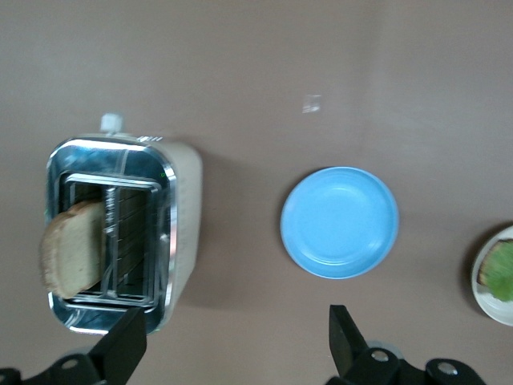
In the plane at right angles to the fingers, the tool must move to align with the toaster located at x=145, y=176 by 0.119 metres left and 0.067 metres up.
The slice located at x=72, y=249 lies roughly 0.262 metres from the fingertips.
In this image, the depth of the toaster located at x=145, y=176 is roughly 0.351 metres.
From the end effector fingertips to the blue plate located at x=339, y=216 it is 0.409 metres.
